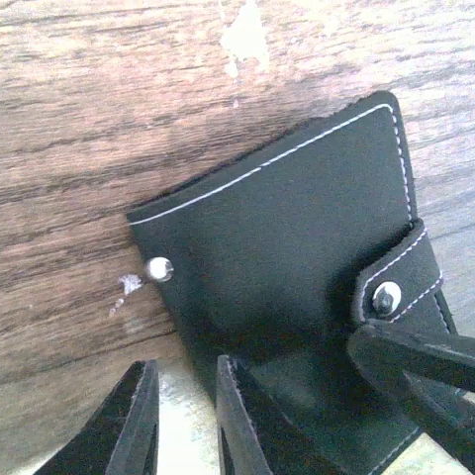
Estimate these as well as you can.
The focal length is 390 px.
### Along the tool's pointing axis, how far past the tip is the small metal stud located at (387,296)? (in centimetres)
1.9 cm

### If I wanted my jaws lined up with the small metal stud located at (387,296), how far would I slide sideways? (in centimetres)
Right by 5.5 cm

